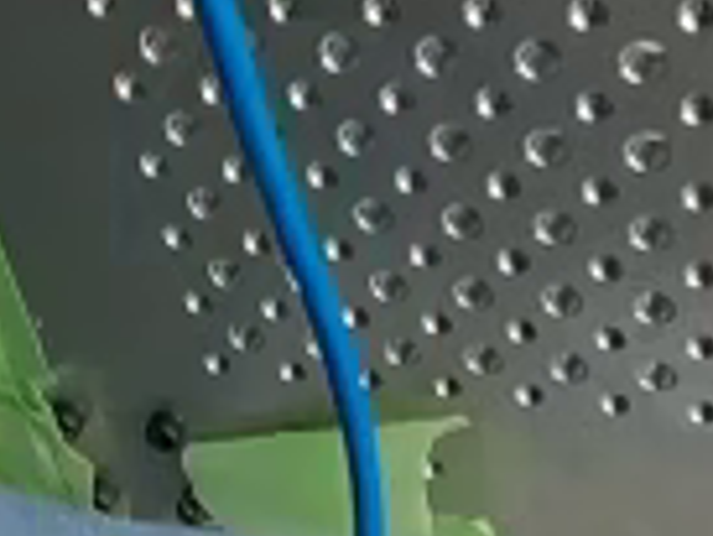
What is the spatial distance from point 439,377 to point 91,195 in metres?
0.091

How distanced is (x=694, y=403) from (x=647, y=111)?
0.256ft

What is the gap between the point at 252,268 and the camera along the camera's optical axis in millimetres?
363

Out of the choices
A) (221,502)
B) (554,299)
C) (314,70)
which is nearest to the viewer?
(314,70)

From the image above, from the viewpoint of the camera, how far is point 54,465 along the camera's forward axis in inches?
17.30

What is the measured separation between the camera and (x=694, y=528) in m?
0.375

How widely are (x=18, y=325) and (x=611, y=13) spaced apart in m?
0.185

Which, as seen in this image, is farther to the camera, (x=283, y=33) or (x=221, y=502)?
(x=221, y=502)

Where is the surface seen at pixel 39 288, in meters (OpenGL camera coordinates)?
(-0.079, -0.005, -0.393)

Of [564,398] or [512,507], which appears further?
[512,507]

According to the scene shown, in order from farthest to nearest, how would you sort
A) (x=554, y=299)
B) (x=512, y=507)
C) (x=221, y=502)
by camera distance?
(x=221, y=502) → (x=512, y=507) → (x=554, y=299)

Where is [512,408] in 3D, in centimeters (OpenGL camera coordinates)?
(3.7, -3.3, -36.8)

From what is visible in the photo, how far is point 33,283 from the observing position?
39.1 cm

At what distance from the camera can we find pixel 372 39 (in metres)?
0.312

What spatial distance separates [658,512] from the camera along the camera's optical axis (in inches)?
14.80

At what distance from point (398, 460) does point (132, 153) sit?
0.101 meters

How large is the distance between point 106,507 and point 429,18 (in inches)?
7.73

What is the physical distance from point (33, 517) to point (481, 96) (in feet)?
0.747

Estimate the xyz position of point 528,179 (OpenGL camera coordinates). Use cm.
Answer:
(3.5, 1.8, -32.3)

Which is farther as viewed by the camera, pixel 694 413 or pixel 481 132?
pixel 694 413

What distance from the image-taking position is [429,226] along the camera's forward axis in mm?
339

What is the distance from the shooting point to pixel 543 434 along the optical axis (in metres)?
0.371

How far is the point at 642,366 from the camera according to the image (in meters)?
0.346
